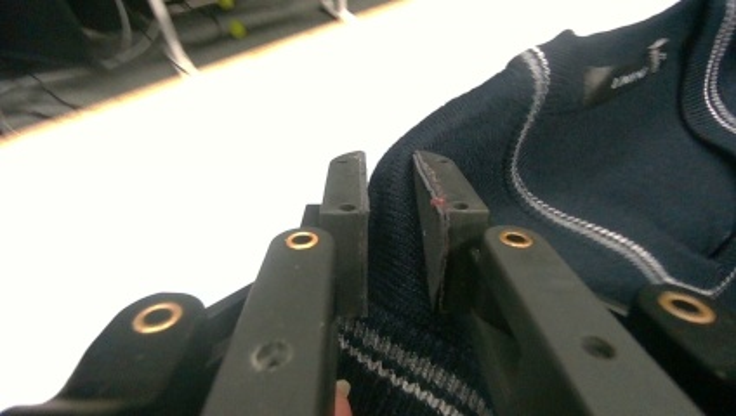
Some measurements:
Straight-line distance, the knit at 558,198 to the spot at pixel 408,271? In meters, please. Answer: 0.105
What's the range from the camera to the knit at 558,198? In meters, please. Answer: 0.174
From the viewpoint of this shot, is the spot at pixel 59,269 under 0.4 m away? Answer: Yes.
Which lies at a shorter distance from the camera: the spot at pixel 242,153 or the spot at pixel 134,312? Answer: spot at pixel 134,312
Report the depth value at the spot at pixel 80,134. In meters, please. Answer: 0.323
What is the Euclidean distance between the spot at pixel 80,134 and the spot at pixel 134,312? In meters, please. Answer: 0.345
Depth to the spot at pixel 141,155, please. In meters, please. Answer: 0.286
